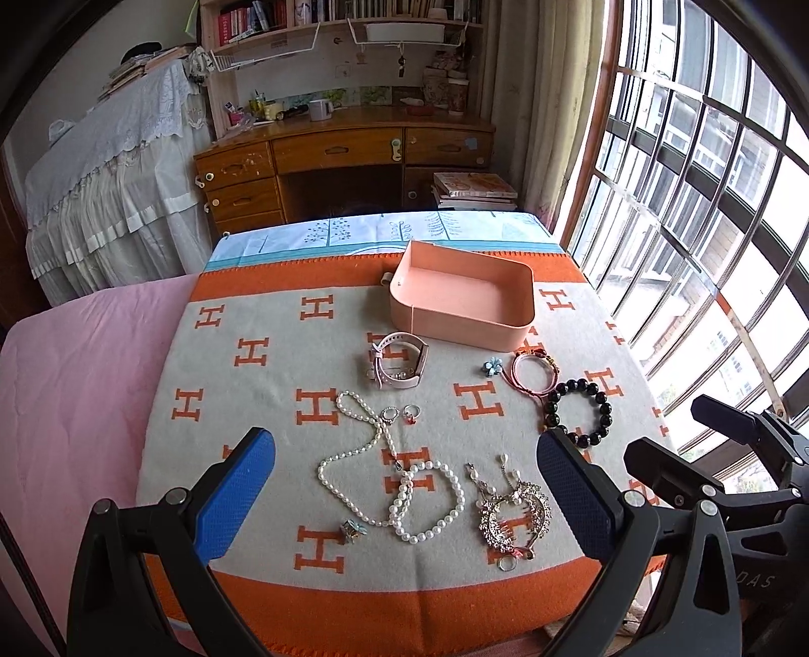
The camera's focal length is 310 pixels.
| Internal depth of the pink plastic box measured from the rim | 44 millimeters |
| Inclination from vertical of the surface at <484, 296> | 88 degrees |
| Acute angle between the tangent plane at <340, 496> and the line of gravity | 90 degrees |
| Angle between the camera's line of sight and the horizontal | 49 degrees |
